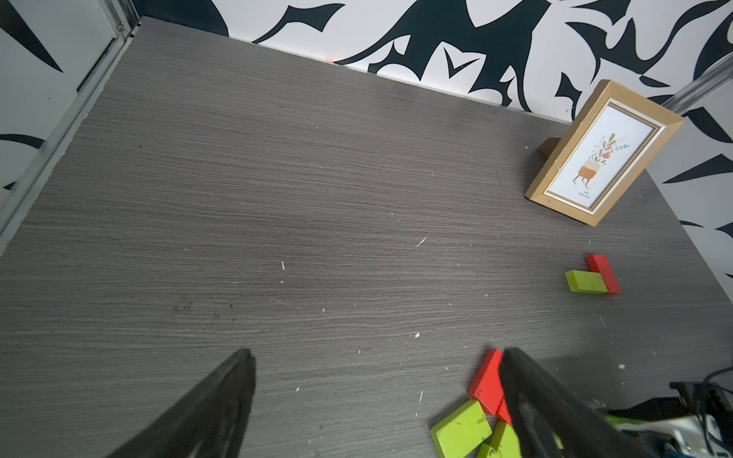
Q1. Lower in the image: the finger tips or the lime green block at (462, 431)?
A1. the lime green block at (462, 431)

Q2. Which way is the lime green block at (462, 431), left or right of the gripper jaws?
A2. right

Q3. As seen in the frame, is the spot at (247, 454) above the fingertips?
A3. no

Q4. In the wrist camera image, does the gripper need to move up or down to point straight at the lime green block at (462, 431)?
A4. down

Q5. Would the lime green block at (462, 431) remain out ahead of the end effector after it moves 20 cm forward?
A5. no

